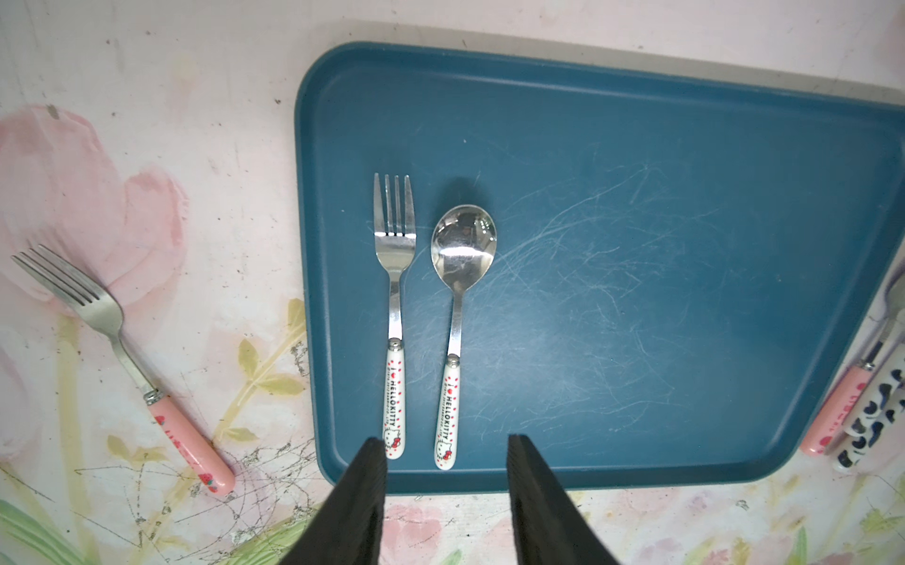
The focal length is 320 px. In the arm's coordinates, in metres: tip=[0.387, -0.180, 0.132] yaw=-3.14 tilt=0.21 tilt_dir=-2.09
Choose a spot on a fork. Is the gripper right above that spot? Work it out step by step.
Fork: pixel (73, 287)
Spot straight below the gripper: (429, 310)
Error right in the picture: about -0.202 m
Error up in the picture: about 0.019 m
Picture right, in the arm's axes = (cos(yaw), sin(yaw)) = (cos(-3.14), sin(-3.14)) = (-1.000, -0.002)
Picture up, in the arm's axes = (-sin(yaw), cos(yaw)) = (0.002, -1.000)
Move = error right * picture right + error up * picture up = -0.202 * (-1.000, -0.002) + 0.019 * (0.002, -1.000) = (0.202, -0.019) m
Target = tip + move = (0.387, -0.180) + (0.202, -0.019) = (0.589, -0.199) m
Length of the move = sqrt(0.202^2 + (-0.019)^2) = 0.203 m
Lined up (within 0.02 m)? 0.203 >= 0.02, so no
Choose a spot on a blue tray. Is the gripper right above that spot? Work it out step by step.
Blue tray: pixel (695, 210)
Spot straight below the gripper: (429, 310)
Error right in the picture: about 0.164 m
Error up in the picture: about 0.057 m
Picture right, in the arm's axes = (cos(yaw), sin(yaw)) = (cos(-3.14), sin(-3.14)) = (-1.000, -0.002)
Picture up, in the arm's axes = (-sin(yaw), cos(yaw)) = (0.002, -1.000)
Move = error right * picture right + error up * picture up = 0.164 * (-1.000, -0.002) + 0.057 * (0.002, -1.000) = (-0.164, -0.057) m
Target = tip + move = (0.387, -0.180) + (-0.164, -0.057) = (0.223, -0.237) m
Length of the move = sqrt((-0.164)^2 + (-0.057)^2) = 0.174 m
Lined up (within 0.02 m)? 0.174 >= 0.02, so no
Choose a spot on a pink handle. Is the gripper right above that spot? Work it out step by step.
Pink handle: pixel (193, 446)
Spot straight below the gripper: (429, 310)
Error right in the picture: about -0.158 m
Error up in the picture: about -0.085 m
Picture right, in the arm's axes = (cos(yaw), sin(yaw)) = (cos(-3.14), sin(-3.14)) = (-1.000, -0.002)
Picture up, in the arm's axes = (-sin(yaw), cos(yaw)) = (0.002, -1.000)
Move = error right * picture right + error up * picture up = -0.158 * (-1.000, -0.002) + (-0.085) * (0.002, -1.000) = (0.158, 0.085) m
Target = tip + move = (0.387, -0.180) + (0.158, 0.085) = (0.545, -0.095) m
Length of the move = sqrt(0.158^2 + 0.085^2) = 0.179 m
Lined up (within 0.02 m)? 0.179 >= 0.02, so no
